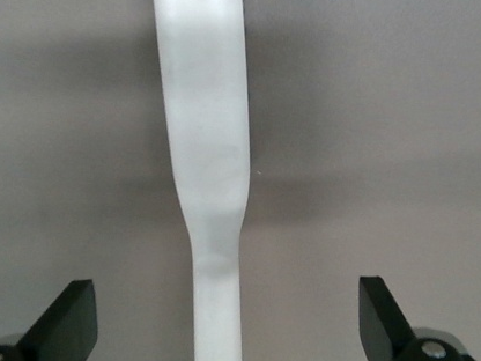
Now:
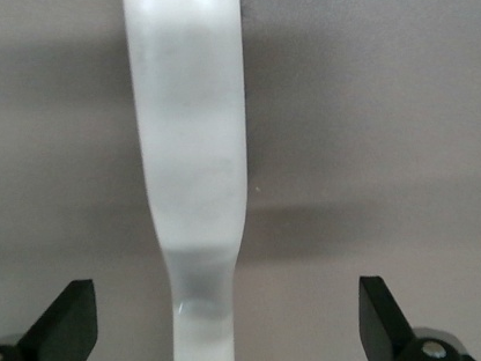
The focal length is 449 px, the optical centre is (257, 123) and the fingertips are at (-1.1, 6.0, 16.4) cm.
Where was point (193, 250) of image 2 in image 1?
[207, 218]
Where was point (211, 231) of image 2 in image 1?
[222, 200]
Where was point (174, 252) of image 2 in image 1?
[194, 215]
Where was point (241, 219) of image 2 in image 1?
[245, 194]
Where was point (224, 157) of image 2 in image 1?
[233, 142]
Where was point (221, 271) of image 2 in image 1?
[229, 238]
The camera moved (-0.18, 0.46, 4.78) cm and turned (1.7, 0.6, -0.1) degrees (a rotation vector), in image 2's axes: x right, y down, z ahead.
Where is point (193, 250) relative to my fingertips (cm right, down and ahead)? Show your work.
In image 1: (207, 218)
Lens distortion: small
Without the rotation = (207, 218) rotated by (-1.7, -0.6, 0.1) degrees = (202, 232)
Shift in y = 232 − 250 = -18 px
Pixels from centre = 232 − 123 = 109 px
Depth = (focal length × move down − pixels from centre × move ahead) ÷ shift = (449 × 0.46 − 109 × 4.78) ÷ (-18) = (206.54 − 521.02) ÷ (-18) = -314.48 ÷ (-18) = 17.5 cm
Right of the camera = (x − centre x) × depth ÷ focal length = (193 − 257) × 17.5 ÷ 449 = -2.5 cm
Down from the camera = (y − centre y) × depth ÷ focal length = (250 − 123) × 17.5 ÷ 449 = 4.9 cm
Offset = (right, down, depth) − fingertips = (-2.5, 4.9, 17.5) − (-1.1, 6.0, 16.4) = (-1.4, -1.1, 1.1) cm
Is that point where the fingertips would close? maybe
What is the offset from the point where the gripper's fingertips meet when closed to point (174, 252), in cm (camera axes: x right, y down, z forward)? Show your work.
In image 1: (194, 215)
Lens distortion: small, but there's too little parallax to triangulate reliably
Depth by eye ≈ 16.6 cm
Right of the camera = (x − centre x) × depth ÷ focal length = (174 − 257) × 16.6 ÷ 449 = -3.1 cm
Down from the camera = (y − centre y) × depth ÷ focal length = (252 − 123) × 16.6 ÷ 449 = 4.8 cm
Offset = (right, down, depth) − fingertips = (-3.1, 4.8, 16.6) − (-1.1, 6.0, 16.4) = (-2.0, -1.2, 0.2) cm
Is that point where the fingertips would close? maybe
